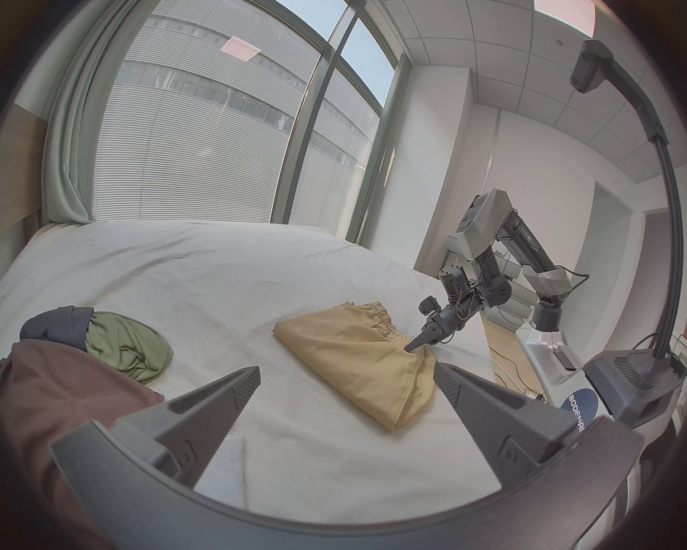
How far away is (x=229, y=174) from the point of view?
3.418 feet

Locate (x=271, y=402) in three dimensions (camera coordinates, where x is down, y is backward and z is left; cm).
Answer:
(16.0, -19.7, 9.0)

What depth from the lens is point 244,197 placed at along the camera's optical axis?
1.21 meters

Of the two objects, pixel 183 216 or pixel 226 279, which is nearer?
pixel 226 279

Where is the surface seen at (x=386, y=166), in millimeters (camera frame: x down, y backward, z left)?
(-1285, -1968, -512)

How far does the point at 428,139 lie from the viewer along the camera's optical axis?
5.614 ft

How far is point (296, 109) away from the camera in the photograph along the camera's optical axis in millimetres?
1167

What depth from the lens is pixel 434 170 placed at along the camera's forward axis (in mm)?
1768

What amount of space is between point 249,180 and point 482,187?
2790 mm

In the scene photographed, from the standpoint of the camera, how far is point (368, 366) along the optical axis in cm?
26.1

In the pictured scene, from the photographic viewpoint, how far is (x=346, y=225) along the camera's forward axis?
2.25m

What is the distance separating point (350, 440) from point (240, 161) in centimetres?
150.8

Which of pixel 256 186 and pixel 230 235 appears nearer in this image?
pixel 230 235

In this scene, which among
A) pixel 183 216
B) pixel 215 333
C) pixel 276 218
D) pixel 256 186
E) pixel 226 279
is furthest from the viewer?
pixel 276 218

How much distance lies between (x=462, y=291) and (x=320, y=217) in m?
1.71

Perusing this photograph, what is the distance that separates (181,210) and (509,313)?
3.30m

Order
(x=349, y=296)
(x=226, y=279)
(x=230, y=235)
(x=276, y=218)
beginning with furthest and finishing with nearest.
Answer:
(x=276, y=218), (x=230, y=235), (x=349, y=296), (x=226, y=279)

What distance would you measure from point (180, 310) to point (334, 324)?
29.0cm

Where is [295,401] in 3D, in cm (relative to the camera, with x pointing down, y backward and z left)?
(16.4, -20.9, 6.3)

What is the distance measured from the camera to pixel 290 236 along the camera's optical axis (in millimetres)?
1085

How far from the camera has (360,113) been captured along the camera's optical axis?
1627 millimetres

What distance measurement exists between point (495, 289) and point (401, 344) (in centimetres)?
22.7
